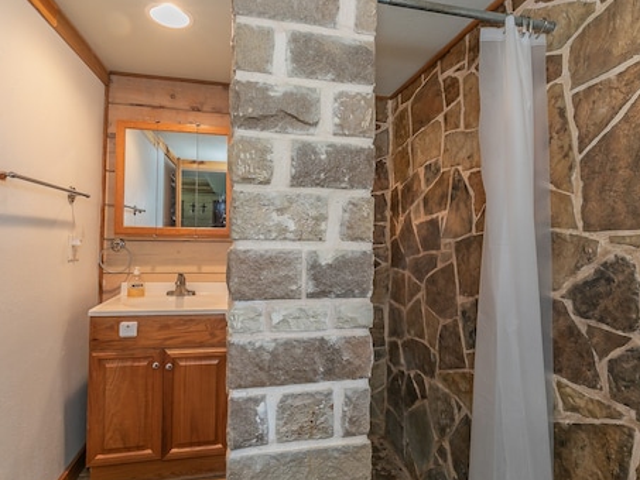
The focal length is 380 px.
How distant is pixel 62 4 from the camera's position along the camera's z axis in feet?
5.31

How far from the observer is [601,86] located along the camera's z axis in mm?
1037

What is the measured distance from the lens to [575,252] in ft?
3.65

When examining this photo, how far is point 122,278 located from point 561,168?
2358mm

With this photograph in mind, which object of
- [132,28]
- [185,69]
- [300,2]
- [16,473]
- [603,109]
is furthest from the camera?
[185,69]

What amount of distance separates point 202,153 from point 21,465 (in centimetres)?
177

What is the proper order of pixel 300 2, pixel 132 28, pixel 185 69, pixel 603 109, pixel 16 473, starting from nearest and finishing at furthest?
pixel 300 2
pixel 603 109
pixel 16 473
pixel 132 28
pixel 185 69

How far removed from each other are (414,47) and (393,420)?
2.10 m

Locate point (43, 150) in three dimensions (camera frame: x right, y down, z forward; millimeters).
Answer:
(-1179, -385, 1637)

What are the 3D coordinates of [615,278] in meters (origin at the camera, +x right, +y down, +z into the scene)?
(0.78, 0.10, 0.99)

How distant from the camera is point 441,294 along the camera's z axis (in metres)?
1.82

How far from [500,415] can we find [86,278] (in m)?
2.12

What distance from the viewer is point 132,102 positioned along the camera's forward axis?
236 cm

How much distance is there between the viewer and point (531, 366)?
3.68 feet

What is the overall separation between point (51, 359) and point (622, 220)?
2.23 meters

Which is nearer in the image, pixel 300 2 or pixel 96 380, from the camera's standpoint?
pixel 300 2

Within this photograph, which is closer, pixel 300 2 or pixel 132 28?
pixel 300 2

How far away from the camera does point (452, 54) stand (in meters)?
1.76

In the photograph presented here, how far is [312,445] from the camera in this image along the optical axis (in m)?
0.71

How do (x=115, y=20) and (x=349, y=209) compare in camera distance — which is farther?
(x=115, y=20)

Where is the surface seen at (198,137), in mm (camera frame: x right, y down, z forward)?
(-781, -664, 2453)

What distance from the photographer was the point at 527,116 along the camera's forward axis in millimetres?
1121

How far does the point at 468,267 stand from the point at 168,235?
5.86 ft
